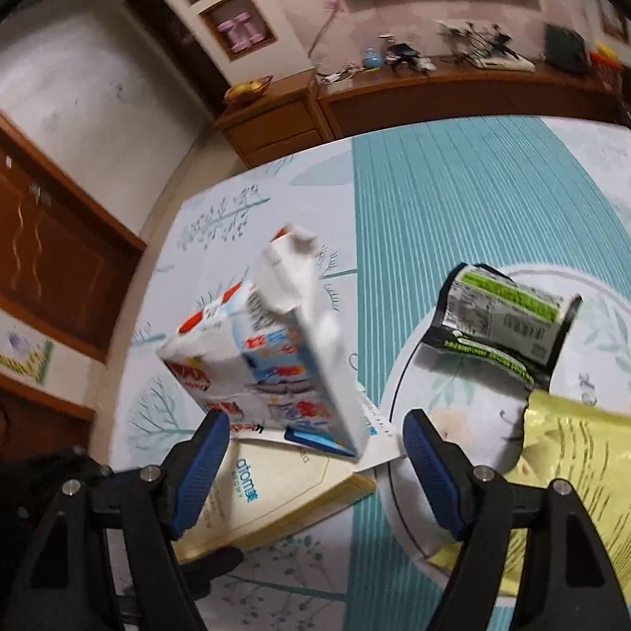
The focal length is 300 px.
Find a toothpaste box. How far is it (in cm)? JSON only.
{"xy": [267, 500], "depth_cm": 12.1}
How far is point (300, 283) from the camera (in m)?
0.091
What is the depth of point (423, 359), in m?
0.162
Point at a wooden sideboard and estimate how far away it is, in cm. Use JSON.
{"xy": [437, 97], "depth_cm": 96.7}
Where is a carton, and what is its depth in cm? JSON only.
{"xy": [276, 369], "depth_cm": 10.5}
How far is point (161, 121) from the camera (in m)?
1.879
